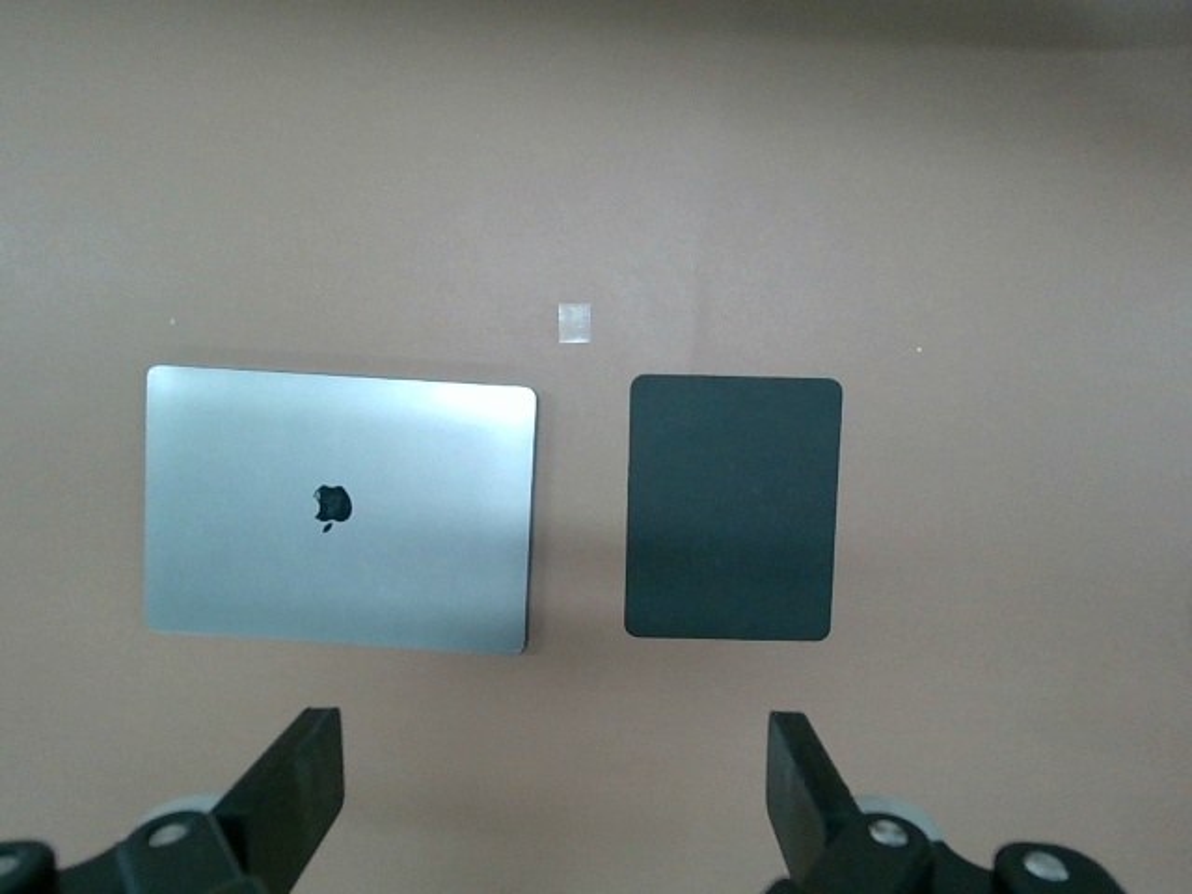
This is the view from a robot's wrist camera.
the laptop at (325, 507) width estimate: 8.1 in
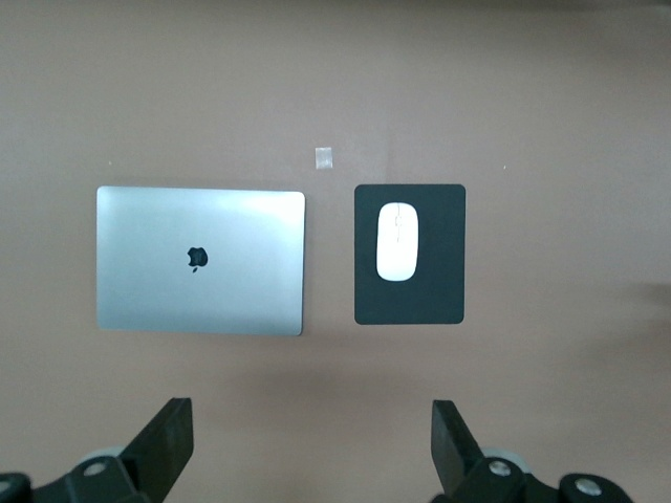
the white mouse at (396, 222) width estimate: 2.3 in
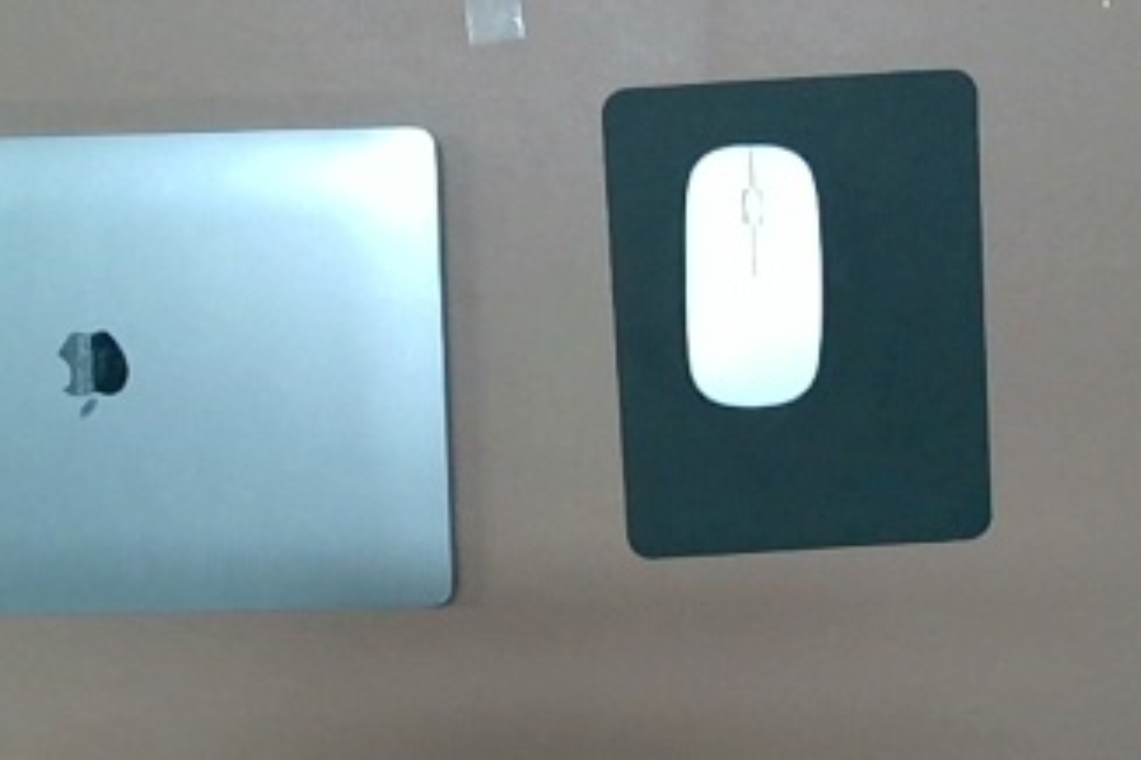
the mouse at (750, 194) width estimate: 2.3 in
